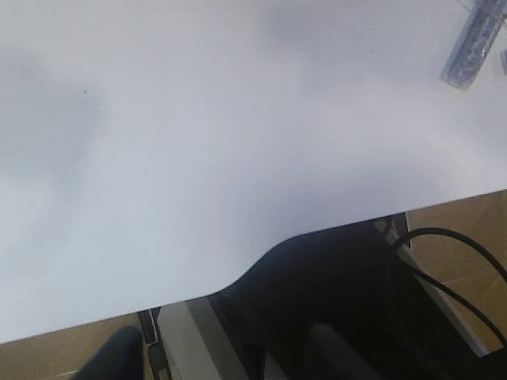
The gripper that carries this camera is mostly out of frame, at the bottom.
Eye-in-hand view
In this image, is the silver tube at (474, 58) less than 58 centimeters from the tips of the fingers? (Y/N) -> Y.
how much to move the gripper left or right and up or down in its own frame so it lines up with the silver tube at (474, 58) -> Right: 14.7 centimeters, up: 5.6 centimeters.
